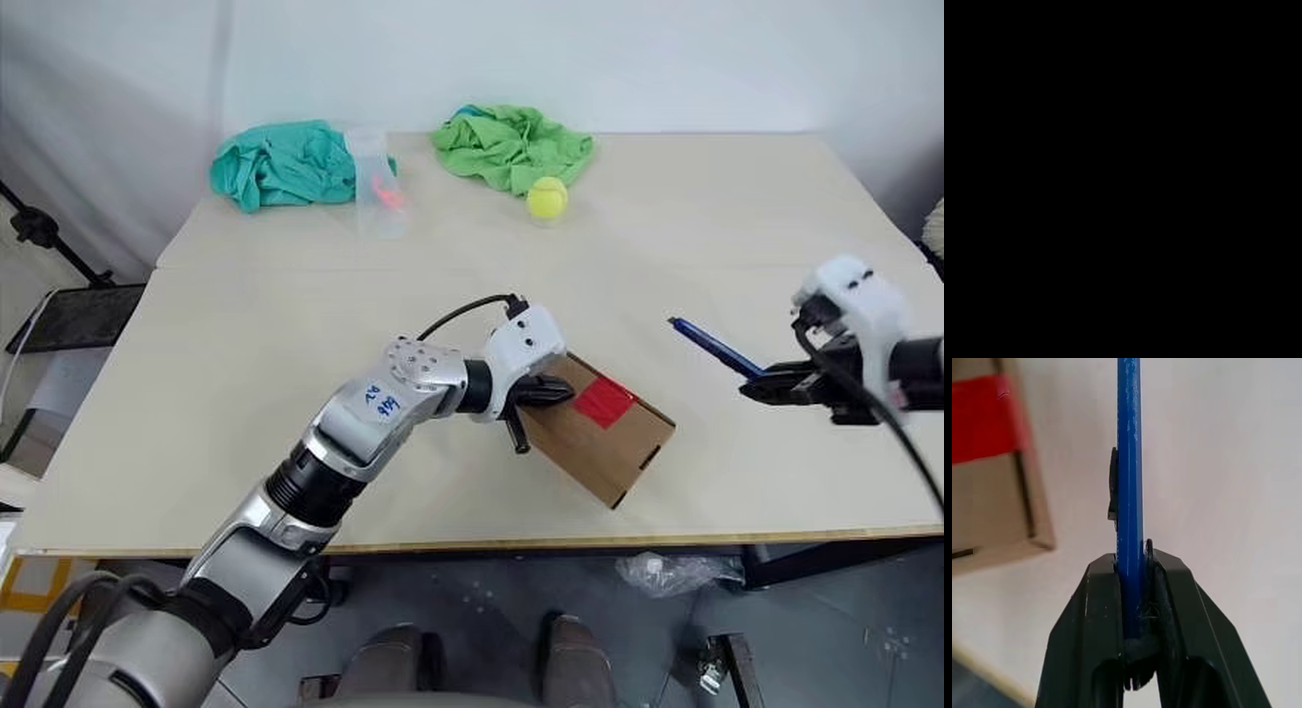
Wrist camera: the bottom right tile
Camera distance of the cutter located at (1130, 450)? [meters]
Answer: Around 0.086 meters.
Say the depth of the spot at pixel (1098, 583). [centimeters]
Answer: Estimated at 7.3 centimeters.
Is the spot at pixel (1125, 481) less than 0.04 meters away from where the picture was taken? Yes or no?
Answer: no
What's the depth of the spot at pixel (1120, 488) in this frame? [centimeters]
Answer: That's 8.4 centimeters.
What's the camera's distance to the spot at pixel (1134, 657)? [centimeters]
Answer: That's 6.7 centimeters.
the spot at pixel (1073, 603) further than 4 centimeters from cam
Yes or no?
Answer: yes
